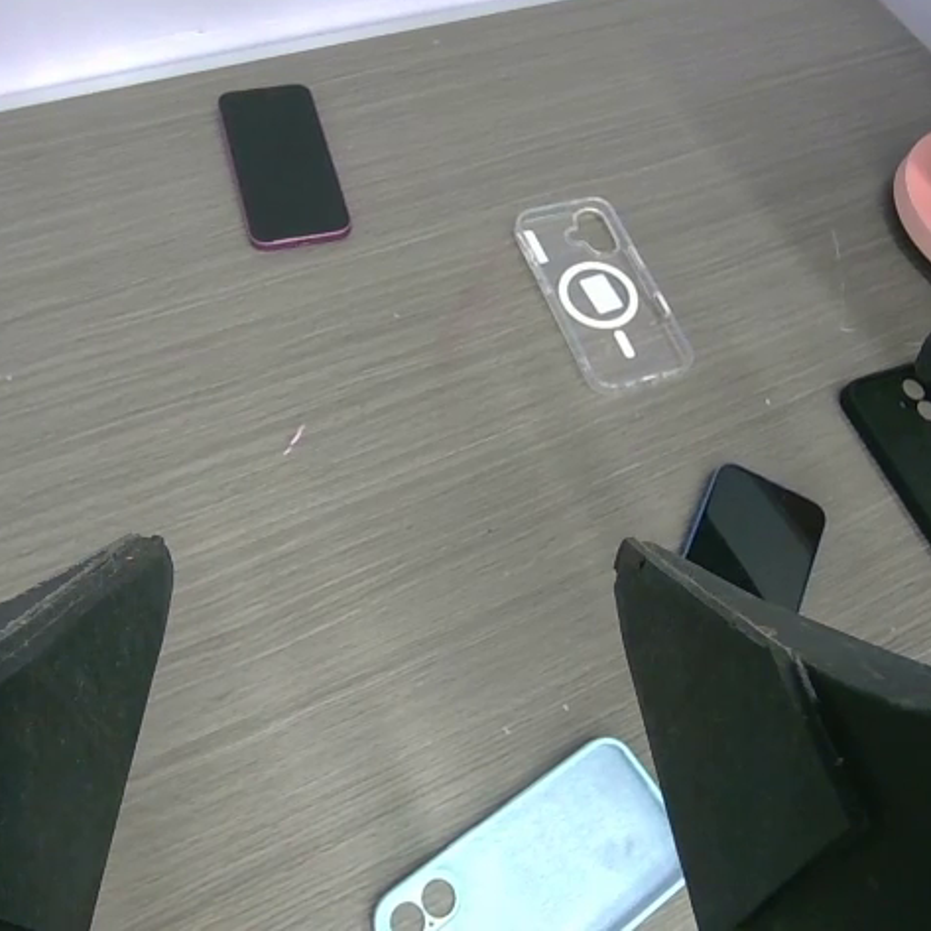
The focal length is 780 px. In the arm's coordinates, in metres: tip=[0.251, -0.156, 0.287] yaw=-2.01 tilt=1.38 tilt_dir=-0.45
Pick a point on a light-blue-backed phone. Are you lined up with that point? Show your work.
Light-blue-backed phone: pixel (575, 857)
Going straight down, the gripper lands at: (349, 757)
Error right in the picture ≈ 0.112 m
Error up in the picture ≈ -0.045 m
Picture right, in the arm's axes = (cos(yaw), sin(yaw)) = (cos(-2.01), sin(-2.01)) = (-0.425, -0.905)
Picture up, in the arm's axes = (-sin(yaw), cos(yaw)) = (0.905, -0.425)
Move = error right × picture right + error up × picture up = 0.112 × (-0.425, -0.905) + (-0.045) × (0.905, -0.425) = (-0.088, -0.082) m
Goal = tip + move = (0.251, -0.156) + (-0.088, -0.082) = (0.163, -0.238) m
Distance to move = √((-0.088)² + (-0.082)²) = 0.120 m
Lined up (within 0.02 m)? 0.120 ≥ 0.02, so no
